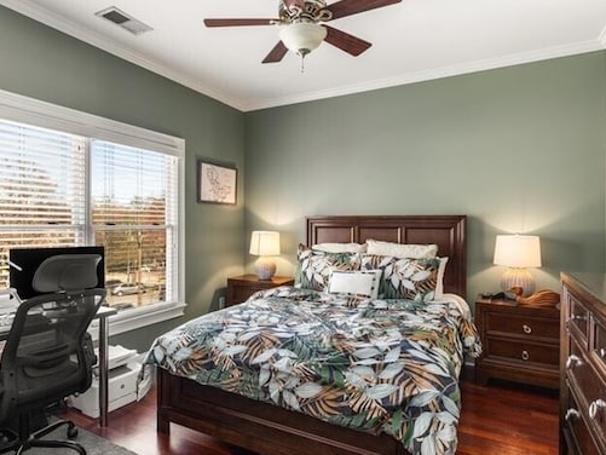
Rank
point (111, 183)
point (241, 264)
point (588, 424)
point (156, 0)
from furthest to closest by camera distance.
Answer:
point (241, 264) > point (111, 183) > point (156, 0) > point (588, 424)

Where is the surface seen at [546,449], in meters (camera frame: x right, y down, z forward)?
(1.47, 1.35, 2.44)

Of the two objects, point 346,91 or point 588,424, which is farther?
point 346,91

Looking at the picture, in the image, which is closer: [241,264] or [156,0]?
[156,0]

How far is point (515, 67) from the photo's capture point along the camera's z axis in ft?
11.9

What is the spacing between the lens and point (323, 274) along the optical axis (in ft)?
11.5

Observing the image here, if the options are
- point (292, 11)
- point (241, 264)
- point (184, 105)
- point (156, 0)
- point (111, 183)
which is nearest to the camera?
point (292, 11)

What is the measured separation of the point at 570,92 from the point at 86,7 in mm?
3909

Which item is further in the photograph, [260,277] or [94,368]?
[260,277]

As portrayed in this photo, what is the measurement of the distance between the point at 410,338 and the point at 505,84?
2.72 meters

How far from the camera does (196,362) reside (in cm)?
223

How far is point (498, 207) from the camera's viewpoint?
372cm

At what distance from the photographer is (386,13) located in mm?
2804

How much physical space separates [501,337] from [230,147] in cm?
344

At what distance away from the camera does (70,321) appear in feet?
6.56

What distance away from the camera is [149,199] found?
3.63m

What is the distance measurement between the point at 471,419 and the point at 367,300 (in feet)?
3.50

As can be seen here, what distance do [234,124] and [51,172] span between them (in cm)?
237

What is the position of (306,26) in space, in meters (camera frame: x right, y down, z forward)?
(0.02, -1.11, 2.14)

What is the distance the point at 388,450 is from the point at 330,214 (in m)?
2.85

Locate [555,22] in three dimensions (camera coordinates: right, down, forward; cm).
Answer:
(188, -153, 303)

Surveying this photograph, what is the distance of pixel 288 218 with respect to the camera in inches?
184

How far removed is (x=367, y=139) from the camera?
4.26 meters
